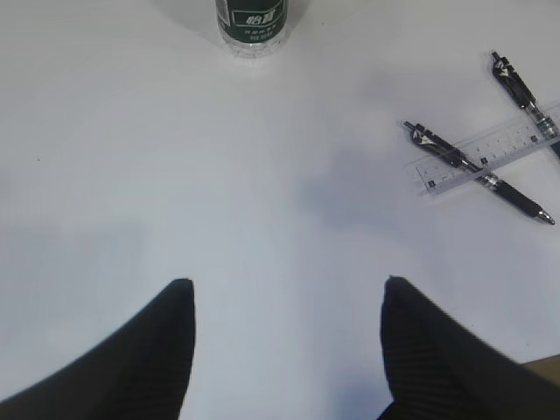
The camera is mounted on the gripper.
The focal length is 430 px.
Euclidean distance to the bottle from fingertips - 11.0 inches
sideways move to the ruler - 7.6 inches right
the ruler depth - 14.7 inches
